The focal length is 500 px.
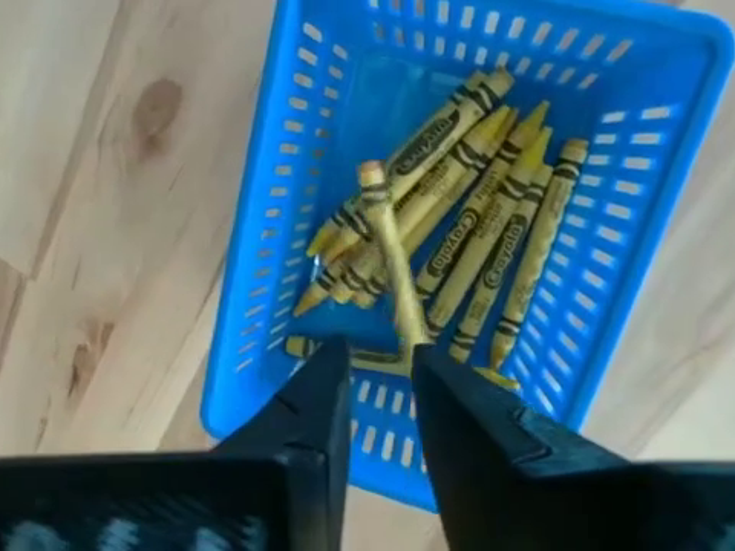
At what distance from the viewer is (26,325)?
0.233 meters

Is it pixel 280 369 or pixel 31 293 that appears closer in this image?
pixel 280 369

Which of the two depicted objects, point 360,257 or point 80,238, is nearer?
point 360,257

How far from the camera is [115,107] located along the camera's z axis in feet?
0.665

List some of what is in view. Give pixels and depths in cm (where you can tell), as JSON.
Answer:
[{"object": "blue basket", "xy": [308, 230], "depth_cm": 19.4}, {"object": "yellow crayon", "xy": [391, 267]}]

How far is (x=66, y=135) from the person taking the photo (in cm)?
20.8

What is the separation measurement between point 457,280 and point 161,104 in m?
0.139

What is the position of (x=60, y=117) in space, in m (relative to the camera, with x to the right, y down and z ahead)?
(-0.132, -0.068, 0.207)

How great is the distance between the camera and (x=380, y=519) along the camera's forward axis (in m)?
0.228

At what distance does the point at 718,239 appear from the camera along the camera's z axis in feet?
0.596

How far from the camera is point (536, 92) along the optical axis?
174 mm

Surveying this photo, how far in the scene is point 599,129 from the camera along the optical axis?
0.168 metres

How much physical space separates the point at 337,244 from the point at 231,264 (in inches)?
2.02

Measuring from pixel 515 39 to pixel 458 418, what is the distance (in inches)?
4.66

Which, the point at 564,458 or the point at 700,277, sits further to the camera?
the point at 700,277

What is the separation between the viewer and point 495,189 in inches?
7.12

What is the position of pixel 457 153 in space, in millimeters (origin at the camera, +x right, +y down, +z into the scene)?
(31, -43, 176)

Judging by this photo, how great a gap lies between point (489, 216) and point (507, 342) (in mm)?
48
